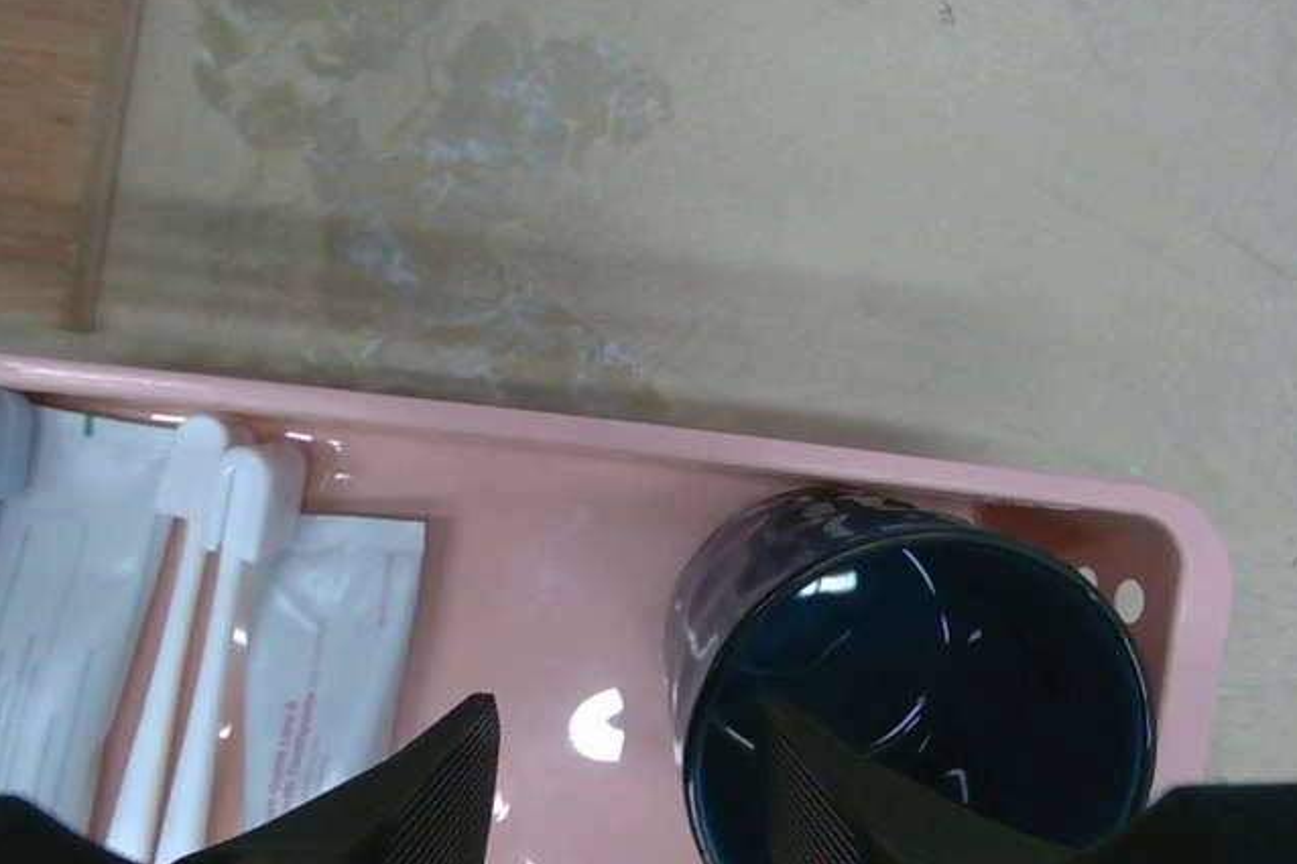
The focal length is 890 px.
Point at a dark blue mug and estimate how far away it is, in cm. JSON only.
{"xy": [869, 608], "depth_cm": 24.0}
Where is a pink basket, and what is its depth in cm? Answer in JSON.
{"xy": [570, 505], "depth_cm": 24.1}
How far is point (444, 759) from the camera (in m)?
0.104
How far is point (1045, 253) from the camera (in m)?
0.244
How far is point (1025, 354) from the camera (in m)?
0.245
